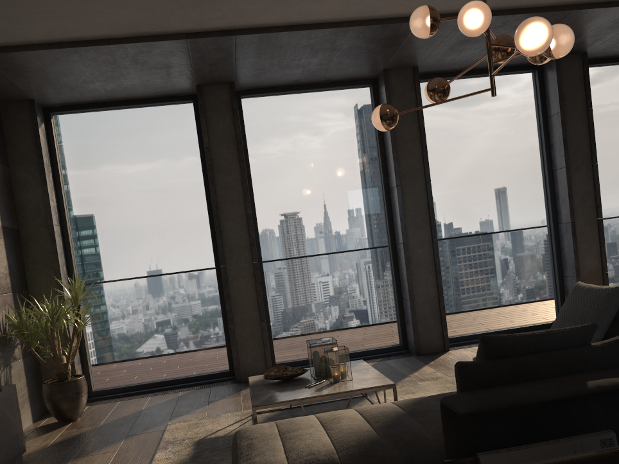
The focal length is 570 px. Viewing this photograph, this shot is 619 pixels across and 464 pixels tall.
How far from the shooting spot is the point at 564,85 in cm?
635

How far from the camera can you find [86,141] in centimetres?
589

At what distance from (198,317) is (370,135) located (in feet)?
8.85

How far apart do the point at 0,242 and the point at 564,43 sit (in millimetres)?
4640

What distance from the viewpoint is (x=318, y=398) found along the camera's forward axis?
3.50 m

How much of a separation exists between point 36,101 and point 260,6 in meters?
2.64

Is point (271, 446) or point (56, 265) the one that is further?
point (56, 265)

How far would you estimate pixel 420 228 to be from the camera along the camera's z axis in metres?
6.05

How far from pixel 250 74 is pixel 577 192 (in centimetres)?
374

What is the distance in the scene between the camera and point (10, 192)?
5452mm

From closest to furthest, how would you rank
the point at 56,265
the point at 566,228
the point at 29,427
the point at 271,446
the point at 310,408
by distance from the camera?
the point at 271,446, the point at 310,408, the point at 29,427, the point at 56,265, the point at 566,228

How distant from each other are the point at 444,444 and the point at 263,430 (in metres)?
0.95

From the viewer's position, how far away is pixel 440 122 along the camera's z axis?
6.42 m

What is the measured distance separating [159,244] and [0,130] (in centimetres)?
179

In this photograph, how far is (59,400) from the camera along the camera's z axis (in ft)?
15.7

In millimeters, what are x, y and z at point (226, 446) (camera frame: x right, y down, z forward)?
(-546, 1409, 3602)

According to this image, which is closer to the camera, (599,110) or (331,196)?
(331,196)

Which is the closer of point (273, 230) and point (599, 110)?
point (273, 230)

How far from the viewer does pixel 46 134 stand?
18.9 feet

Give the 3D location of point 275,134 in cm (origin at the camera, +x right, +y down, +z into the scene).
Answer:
(-36, -103, 616)

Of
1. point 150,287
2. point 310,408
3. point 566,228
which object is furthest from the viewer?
point 566,228

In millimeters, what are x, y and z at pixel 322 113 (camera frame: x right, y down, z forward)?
(141, -1264, 6243)

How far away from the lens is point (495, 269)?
6416 mm
